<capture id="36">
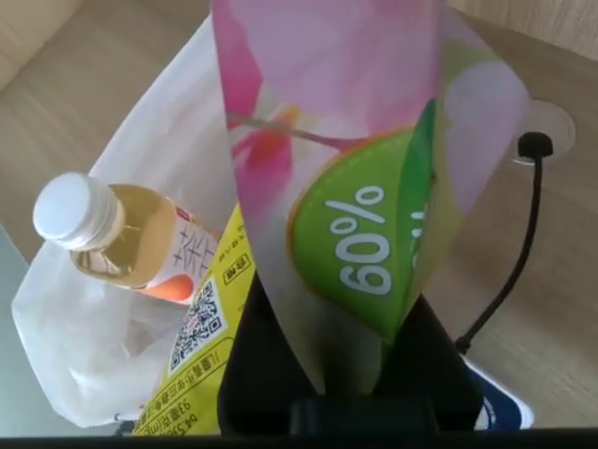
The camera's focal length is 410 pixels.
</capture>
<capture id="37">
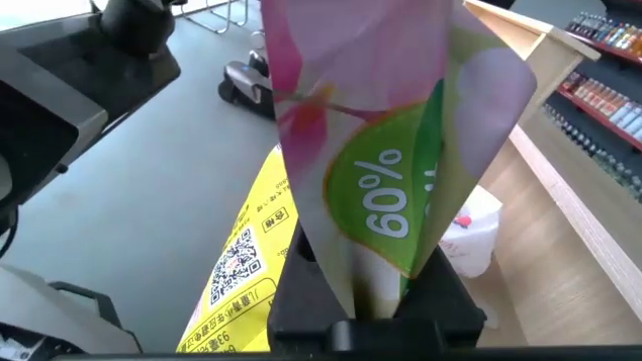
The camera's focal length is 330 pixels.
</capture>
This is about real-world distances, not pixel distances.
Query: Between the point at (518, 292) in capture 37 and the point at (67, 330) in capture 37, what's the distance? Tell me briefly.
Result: 1.07 metres or so.
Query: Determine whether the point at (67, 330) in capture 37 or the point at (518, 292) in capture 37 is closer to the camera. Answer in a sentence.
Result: The point at (518, 292) in capture 37 is closer to the camera.
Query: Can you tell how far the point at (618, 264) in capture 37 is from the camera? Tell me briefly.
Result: I'd say 0.32 metres.
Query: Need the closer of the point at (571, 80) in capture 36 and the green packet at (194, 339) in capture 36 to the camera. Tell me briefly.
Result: The green packet at (194, 339) in capture 36 sits closer.
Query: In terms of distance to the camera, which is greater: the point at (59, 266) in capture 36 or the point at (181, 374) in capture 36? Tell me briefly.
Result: The point at (59, 266) in capture 36.
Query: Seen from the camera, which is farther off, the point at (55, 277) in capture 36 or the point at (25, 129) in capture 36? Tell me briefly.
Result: Looks like the point at (25, 129) in capture 36.
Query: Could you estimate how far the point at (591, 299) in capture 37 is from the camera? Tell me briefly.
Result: About 0.50 metres from the camera.
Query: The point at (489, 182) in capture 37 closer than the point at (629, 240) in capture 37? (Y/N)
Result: N
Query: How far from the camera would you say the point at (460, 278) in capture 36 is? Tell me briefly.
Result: Roughly 0.31 metres.
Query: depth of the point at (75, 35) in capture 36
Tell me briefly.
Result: Its depth is about 0.57 metres.
